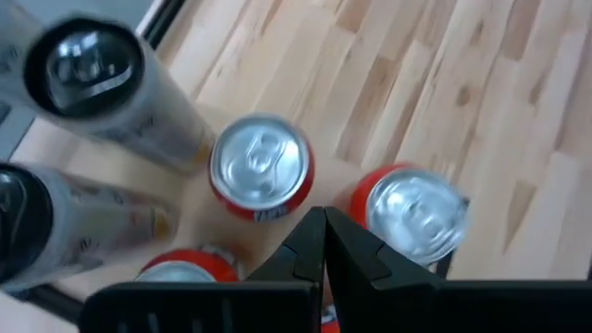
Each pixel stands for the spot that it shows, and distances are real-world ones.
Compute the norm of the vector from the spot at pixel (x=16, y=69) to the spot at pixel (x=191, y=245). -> Just about 0.176 m.
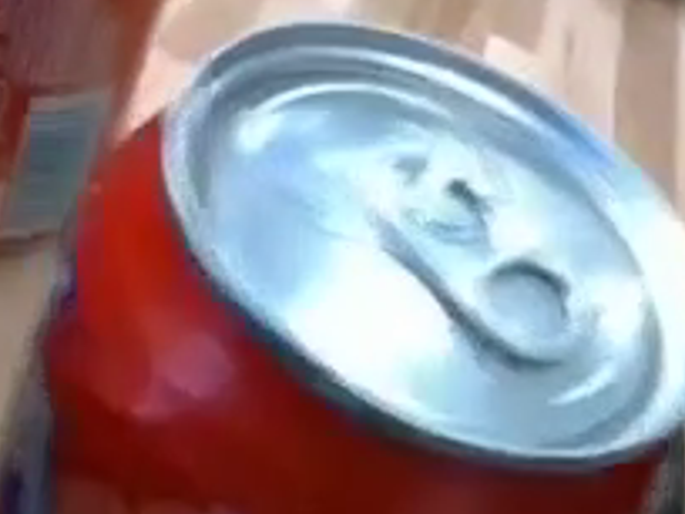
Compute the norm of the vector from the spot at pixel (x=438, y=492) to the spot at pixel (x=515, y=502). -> Just about 0.007 m.
